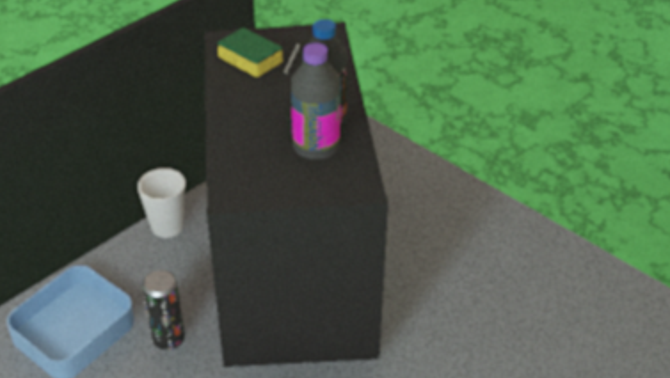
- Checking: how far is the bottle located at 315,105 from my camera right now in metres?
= 1.25
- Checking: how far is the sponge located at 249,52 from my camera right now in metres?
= 1.46
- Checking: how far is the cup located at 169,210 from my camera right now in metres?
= 1.59
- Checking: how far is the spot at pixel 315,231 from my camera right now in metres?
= 1.26
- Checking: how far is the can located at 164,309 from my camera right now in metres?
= 1.39
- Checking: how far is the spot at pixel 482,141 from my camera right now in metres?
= 2.91
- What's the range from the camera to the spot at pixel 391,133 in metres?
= 1.87
